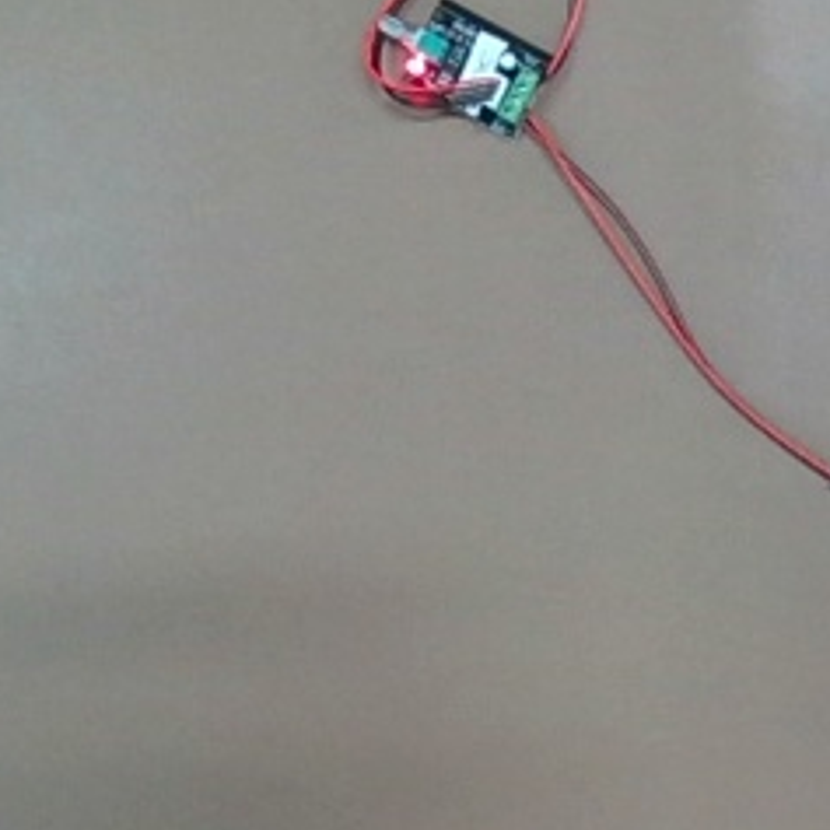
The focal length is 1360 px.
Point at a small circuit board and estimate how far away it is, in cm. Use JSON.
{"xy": [488, 71], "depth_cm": 52.0}
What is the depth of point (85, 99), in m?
0.538
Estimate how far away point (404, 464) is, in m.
0.559
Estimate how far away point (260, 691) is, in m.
0.579
